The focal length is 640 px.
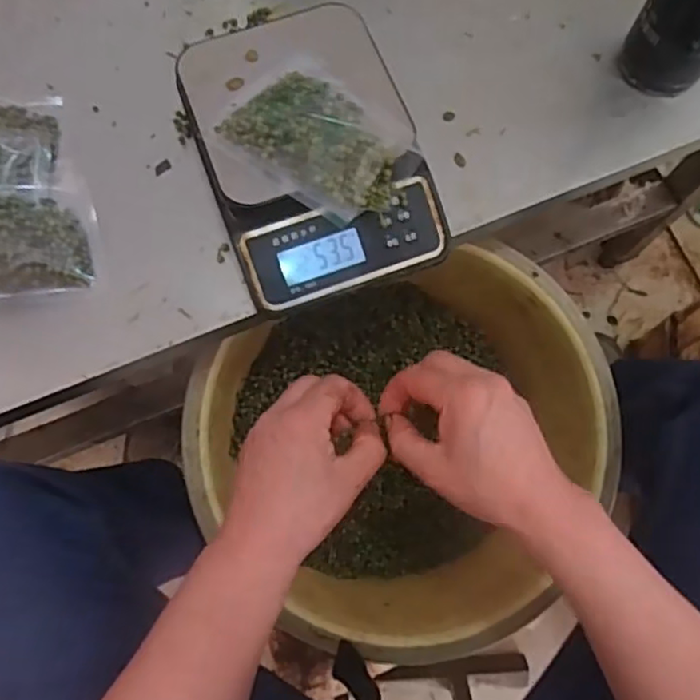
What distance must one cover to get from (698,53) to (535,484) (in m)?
0.355

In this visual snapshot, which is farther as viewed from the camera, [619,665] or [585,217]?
[585,217]

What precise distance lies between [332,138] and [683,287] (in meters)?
0.773

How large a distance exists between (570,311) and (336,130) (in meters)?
0.274

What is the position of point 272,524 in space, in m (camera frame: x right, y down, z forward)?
(-0.043, 0.097, 0.354)

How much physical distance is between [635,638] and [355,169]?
323mm

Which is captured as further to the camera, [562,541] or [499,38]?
[499,38]

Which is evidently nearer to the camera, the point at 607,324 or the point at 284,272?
the point at 284,272

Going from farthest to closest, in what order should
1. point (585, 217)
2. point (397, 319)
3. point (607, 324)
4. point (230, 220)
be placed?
1. point (607, 324)
2. point (585, 217)
3. point (397, 319)
4. point (230, 220)

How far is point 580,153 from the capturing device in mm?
513

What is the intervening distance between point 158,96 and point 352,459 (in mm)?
352

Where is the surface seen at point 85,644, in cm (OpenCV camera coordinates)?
(-16.5, 18.4, 39.9)

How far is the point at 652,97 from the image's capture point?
0.526m

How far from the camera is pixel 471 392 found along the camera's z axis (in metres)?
0.368

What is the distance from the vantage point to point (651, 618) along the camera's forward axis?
1.083 ft

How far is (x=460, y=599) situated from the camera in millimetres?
593

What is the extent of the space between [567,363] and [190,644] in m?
0.405

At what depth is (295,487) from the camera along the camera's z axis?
1.178ft

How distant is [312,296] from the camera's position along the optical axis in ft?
1.523

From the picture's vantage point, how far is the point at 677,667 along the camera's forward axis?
32.3 cm

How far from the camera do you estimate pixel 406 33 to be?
1.808 ft

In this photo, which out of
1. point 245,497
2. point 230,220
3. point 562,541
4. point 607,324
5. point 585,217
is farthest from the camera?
point 607,324

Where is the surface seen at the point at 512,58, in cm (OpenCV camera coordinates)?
(13.8, -24.7, 54.3)
